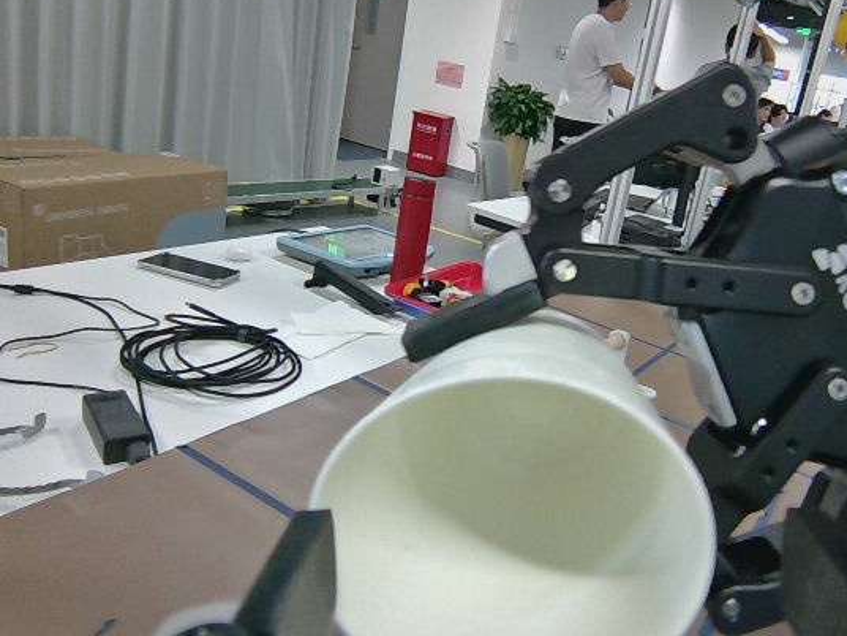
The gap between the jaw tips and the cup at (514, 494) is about 0.044 m.
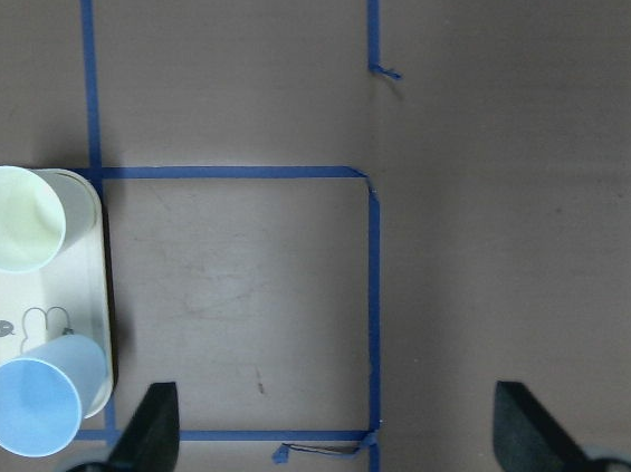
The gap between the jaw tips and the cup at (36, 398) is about 0.378 m.
